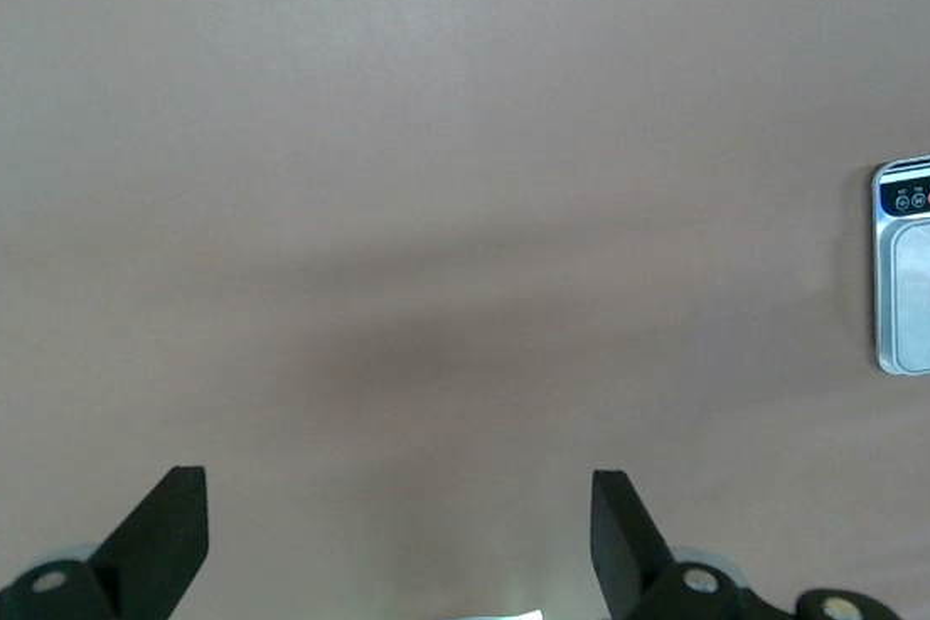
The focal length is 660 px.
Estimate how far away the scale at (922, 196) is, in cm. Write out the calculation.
True size ≈ 19.7 cm
Edges: (924, 157), (924, 373)
Apparent size = 373 - 157 = 216 px
Depth = focal length × true size / apparent size = 660 × 19.7 / 216 = 60.2 cm
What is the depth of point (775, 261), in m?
0.60
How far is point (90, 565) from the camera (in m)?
0.11
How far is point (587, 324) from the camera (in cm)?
60.6
